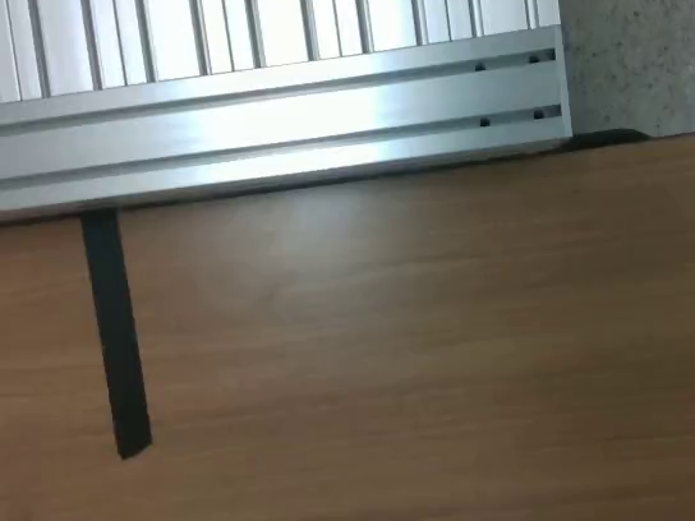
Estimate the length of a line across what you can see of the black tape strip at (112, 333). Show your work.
Real size: about 2.4 cm
Endpoints: (99, 336), (136, 330)
Size in pixels = sqrt((136 - 99)^2 + (336 - 330)^2) = 37 px
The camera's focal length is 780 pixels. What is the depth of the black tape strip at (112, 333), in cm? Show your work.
Depth = focal length * real size / size in pixels = 780 * 2.4 / 37 = 50.6 cm
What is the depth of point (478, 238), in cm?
49.1
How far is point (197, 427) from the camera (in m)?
0.506
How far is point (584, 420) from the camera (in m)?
0.494
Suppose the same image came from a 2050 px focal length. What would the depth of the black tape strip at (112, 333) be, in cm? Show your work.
Depth = focal length * real size / size in pixels = 2050 * 2.4 / 37 = 133.0 cm
